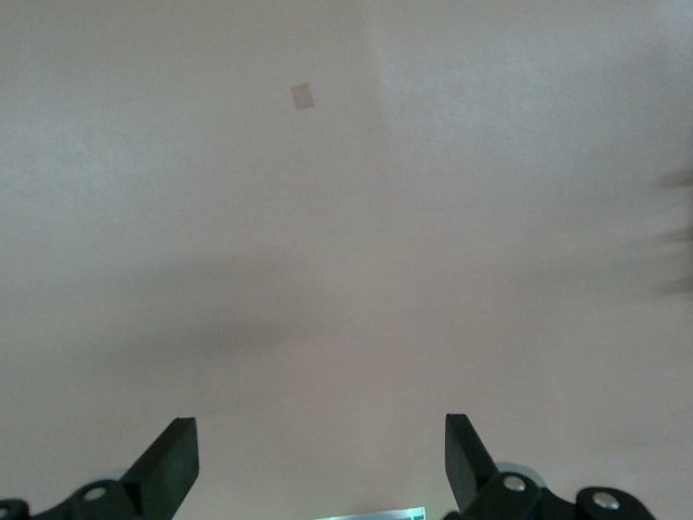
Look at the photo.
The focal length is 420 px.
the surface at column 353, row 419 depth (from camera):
63.4 centimeters
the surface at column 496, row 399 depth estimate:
63.0 centimeters
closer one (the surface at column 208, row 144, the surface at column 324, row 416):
the surface at column 208, row 144
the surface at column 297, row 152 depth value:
55.3 centimeters
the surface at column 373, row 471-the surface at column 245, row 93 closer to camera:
the surface at column 245, row 93
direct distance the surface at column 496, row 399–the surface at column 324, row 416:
26.1 centimeters
